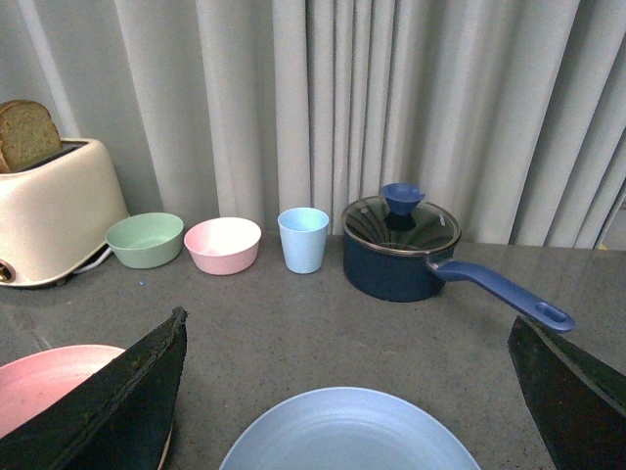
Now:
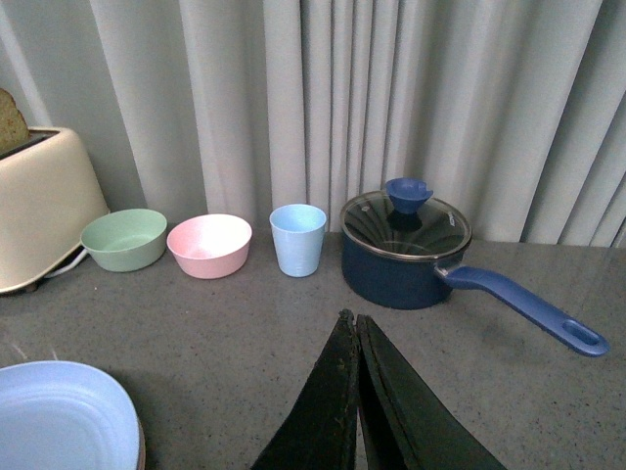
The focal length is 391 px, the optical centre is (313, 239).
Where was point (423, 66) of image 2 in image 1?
[416, 82]
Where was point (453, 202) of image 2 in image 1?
[446, 206]
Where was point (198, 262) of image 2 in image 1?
[212, 260]
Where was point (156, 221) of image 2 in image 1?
[173, 224]
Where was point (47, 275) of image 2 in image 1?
[75, 271]
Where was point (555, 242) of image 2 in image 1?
[541, 244]
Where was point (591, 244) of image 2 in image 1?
[574, 246]
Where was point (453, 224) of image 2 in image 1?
[443, 224]
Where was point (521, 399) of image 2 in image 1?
[503, 377]
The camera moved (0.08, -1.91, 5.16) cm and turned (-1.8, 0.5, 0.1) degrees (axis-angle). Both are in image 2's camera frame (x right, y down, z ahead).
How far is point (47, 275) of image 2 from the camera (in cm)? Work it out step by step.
Match in image 1: (75, 271)
Lens distortion: small
Corrected for the turn = (75, 271) rotated by (1.8, -0.5, -0.1) degrees = (71, 259)
Disparity in x = 71 − 47 = 24 px
Pixels from centre = 71 − 313 = -242 px
Depth = (focal length × move right − pixels from centre × move ahead) / disparity = (391 × 0.08 − (-242) × 5.16) / 24 = (31.28 − (-1248.72)) / 24 = 1280 / 24 = 53.3 cm
